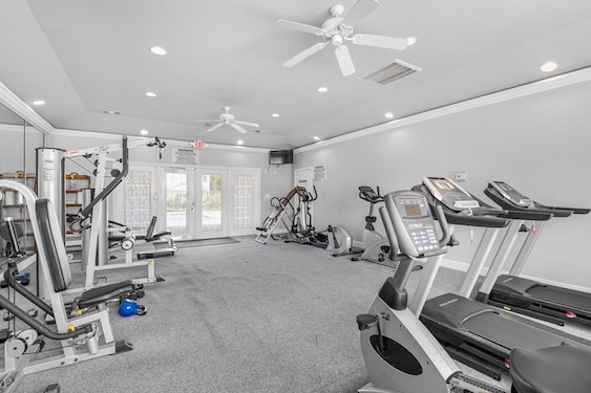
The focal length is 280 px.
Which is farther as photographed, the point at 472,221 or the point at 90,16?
the point at 90,16

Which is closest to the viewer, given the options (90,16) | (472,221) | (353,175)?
(472,221)

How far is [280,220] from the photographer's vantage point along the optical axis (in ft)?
29.0

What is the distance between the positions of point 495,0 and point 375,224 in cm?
447

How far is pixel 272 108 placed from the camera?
545 centimetres

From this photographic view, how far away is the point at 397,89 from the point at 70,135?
6.87 m

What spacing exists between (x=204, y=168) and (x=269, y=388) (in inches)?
268

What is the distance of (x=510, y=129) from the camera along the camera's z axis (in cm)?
401

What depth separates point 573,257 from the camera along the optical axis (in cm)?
344

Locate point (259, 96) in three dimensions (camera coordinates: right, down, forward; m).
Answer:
(-0.60, -1.68, 4.79)

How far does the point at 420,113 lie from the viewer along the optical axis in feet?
16.9

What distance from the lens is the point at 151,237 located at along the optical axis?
16.4ft

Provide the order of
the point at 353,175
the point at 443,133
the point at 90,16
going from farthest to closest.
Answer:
the point at 353,175 > the point at 443,133 > the point at 90,16

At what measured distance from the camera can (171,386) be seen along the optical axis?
1906mm

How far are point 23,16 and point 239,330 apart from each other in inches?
133

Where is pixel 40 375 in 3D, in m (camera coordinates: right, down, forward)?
(-1.81, 1.27, 2.04)

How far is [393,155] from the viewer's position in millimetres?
5720

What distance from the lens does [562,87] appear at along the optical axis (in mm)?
3549

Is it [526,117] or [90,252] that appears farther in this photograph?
[526,117]

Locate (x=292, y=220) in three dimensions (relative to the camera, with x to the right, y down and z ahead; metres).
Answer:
(-0.09, 0.67, 7.91)

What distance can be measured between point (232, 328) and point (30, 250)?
454 centimetres

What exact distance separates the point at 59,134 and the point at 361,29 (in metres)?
6.75

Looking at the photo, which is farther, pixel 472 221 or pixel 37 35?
pixel 37 35
